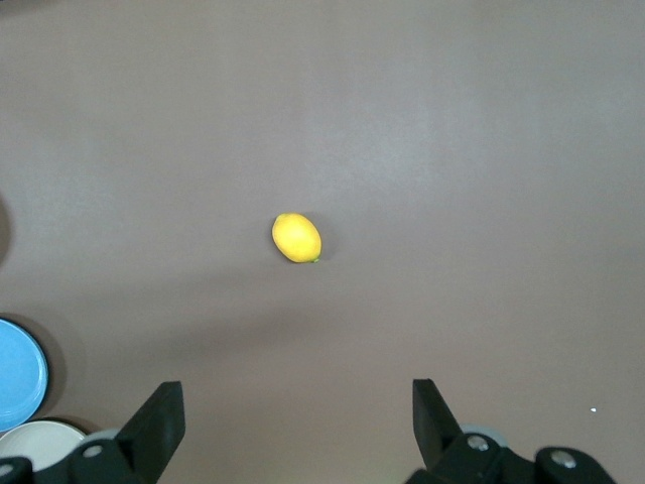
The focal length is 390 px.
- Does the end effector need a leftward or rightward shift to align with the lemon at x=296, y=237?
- left
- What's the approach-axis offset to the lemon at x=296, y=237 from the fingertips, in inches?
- roughly 16.2 inches
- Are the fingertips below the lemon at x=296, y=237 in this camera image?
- yes
